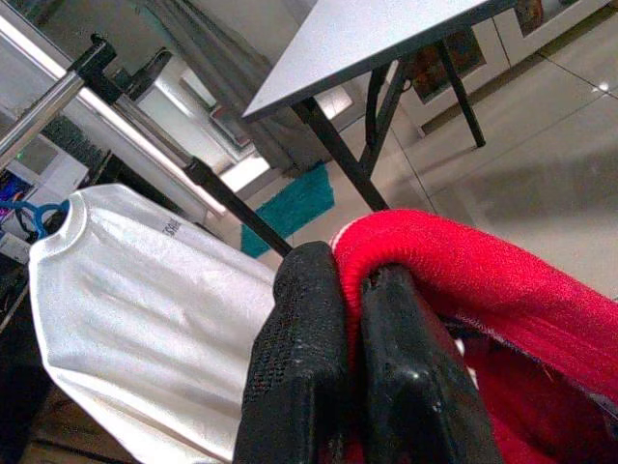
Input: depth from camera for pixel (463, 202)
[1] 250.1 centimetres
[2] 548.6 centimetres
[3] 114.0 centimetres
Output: 3
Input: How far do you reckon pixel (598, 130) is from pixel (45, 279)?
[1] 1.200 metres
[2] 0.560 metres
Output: 1
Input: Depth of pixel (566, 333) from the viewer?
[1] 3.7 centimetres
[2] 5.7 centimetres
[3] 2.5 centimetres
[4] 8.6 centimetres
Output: 4
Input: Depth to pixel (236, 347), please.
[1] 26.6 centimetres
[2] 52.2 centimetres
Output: 2
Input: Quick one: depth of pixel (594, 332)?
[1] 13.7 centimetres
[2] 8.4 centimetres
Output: 2
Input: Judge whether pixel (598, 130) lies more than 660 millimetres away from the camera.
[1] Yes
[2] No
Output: 1
